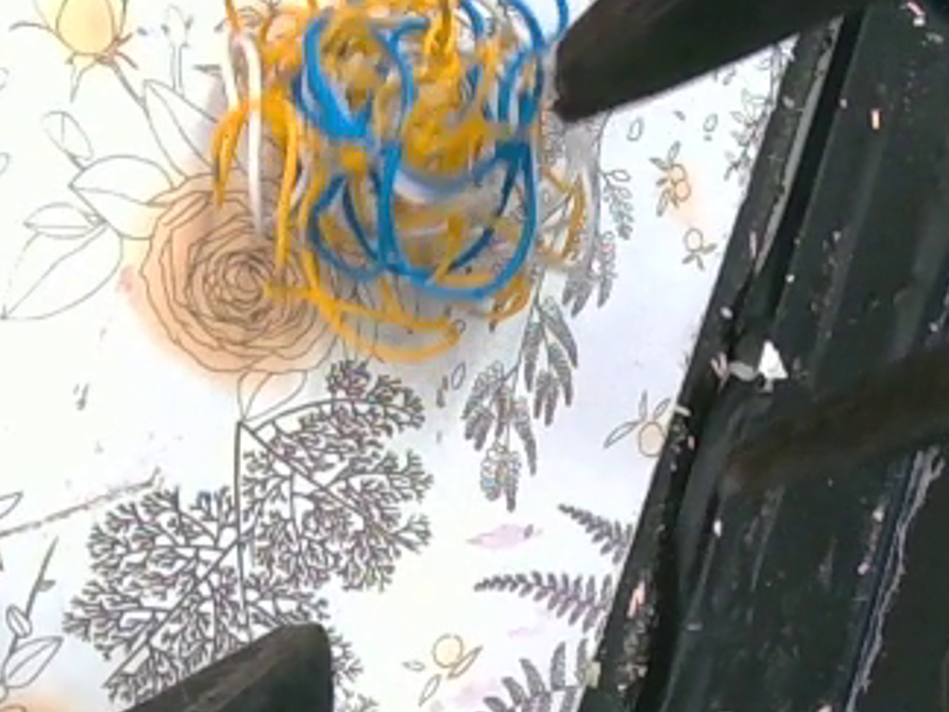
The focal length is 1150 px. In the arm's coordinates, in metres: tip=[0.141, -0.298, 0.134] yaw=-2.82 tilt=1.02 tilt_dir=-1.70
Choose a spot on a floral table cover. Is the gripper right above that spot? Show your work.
Floral table cover: pixel (48, 464)
Going straight down, the gripper lands at: (331, 602)
Error right in the picture ≈ -0.054 m
Error up in the picture ≈ 0.028 m
Picture right, in the arm's axes = (cos(yaw), sin(yaw)) = (cos(-2.82), sin(-2.82)) = (-0.949, -0.316)
Picture up, in the arm's axes = (-sin(yaw), cos(yaw)) = (0.316, -0.949)
Move = error right × picture right + error up × picture up = -0.054 × (-0.949, -0.316) + 0.028 × (0.316, -0.949) = (0.060, -0.010) m
New position = tip + move = (0.141, -0.298) + (0.060, -0.010) = (0.201, -0.308) m
Distance to move = √(0.060² + (-0.010)²) = 0.061 m
Lined up (within 0.02 m)? 0.061 ≥ 0.02, so no
